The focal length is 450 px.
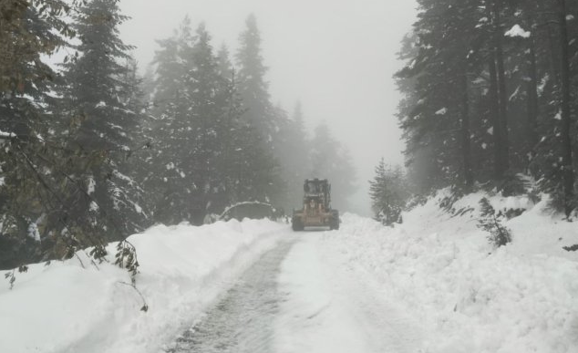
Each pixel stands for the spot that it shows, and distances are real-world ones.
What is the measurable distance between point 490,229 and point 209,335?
346 inches

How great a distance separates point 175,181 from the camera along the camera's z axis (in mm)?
24120

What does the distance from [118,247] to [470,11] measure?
61.5ft

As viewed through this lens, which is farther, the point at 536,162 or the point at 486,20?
the point at 486,20

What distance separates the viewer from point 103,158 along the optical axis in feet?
12.4

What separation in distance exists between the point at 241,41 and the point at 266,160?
60.7ft

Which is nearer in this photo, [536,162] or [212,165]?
[536,162]

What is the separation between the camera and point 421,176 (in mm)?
41821

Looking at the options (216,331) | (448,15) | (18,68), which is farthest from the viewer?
(448,15)

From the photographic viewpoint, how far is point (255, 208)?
3196 cm

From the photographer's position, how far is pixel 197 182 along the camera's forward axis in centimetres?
2510

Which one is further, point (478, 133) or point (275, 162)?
point (275, 162)

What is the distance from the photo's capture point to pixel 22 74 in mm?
3525

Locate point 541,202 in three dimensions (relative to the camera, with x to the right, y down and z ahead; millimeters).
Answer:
(7414, 776, 13303)

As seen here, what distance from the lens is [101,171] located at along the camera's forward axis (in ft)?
48.3

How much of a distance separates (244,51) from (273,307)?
39.0 meters

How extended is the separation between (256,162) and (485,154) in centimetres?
1415

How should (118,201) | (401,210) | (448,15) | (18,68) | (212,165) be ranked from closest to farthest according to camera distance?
(18,68) → (118,201) → (448,15) → (212,165) → (401,210)

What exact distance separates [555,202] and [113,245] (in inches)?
452

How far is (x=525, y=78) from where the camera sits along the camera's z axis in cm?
2145

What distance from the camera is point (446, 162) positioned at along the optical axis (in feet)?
87.8

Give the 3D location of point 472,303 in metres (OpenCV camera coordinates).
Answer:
(2.46, 1.70, 6.07)

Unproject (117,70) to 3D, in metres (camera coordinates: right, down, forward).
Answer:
(-6.32, -3.89, 16.73)
